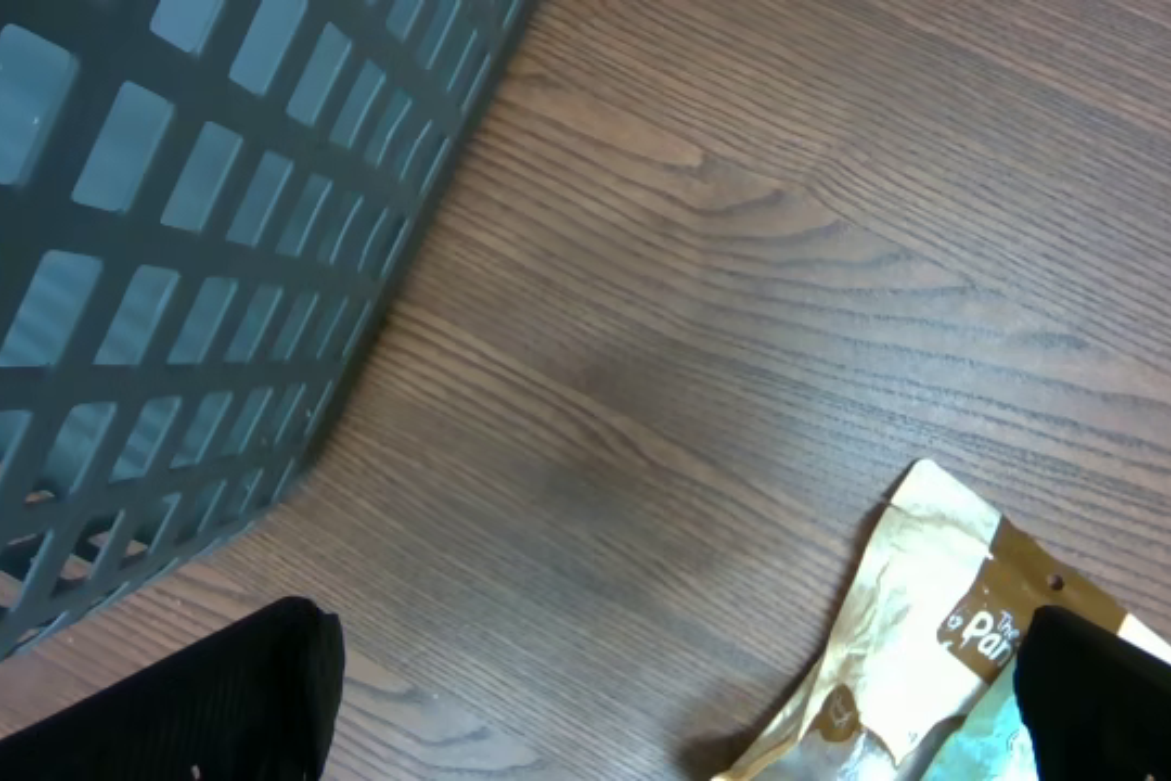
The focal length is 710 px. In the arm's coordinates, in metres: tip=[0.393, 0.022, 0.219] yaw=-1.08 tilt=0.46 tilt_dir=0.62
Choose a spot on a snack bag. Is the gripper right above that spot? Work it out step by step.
Snack bag: at (955, 582)
Going straight down, the gripper lands at: (698, 468)
Gap right in the image ≈ 0.111 m
Gap up in the image ≈ -0.046 m
Image right, in the arm's axes = (cos(yaw), sin(yaw)) = (cos(-1.08), sin(-1.08)) = (0.471, -0.882)
Image up, in the arm's axes = (-sin(yaw), cos(yaw)) = (0.882, 0.471)
Move = gap right × image right + gap up × image up = 0.111 × (0.471, -0.882) + (-0.046) × (0.882, 0.471) = (0.012, -0.120) m
New position = tip + move = (0.393, 0.022) + (0.012, -0.120) = (0.405, -0.098) m
Length of the move = √(0.012² + (-0.120)²) = 0.121 m
Lined up (within 0.02 m)? 0.121 ≥ 0.02, so no
